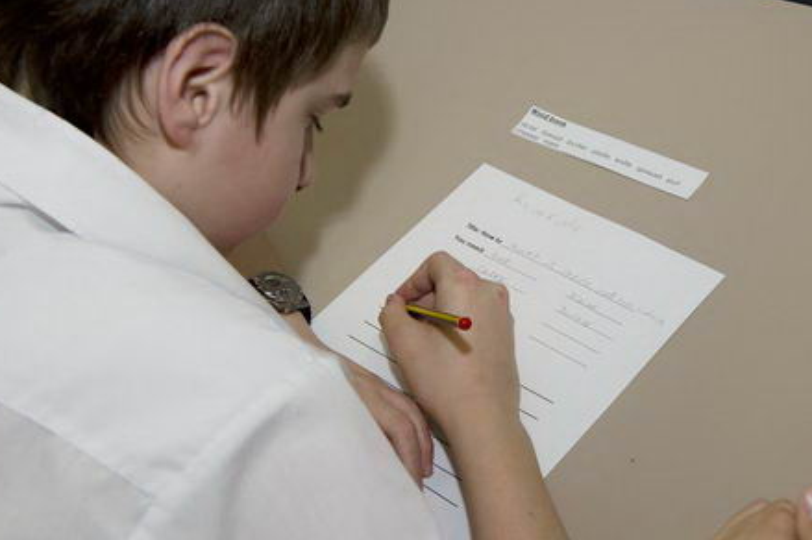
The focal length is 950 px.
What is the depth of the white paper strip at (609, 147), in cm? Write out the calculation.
Edge pixels: (520, 119), (699, 188)
Physical size ≈ 18.5 cm
Size in pixels = √((699 - 520)² + (188 - 119)²) = 192 px
Distance from the camera = focal length × physical size / size in pixels = 950 × 18.5 / 192 = 91.5 cm
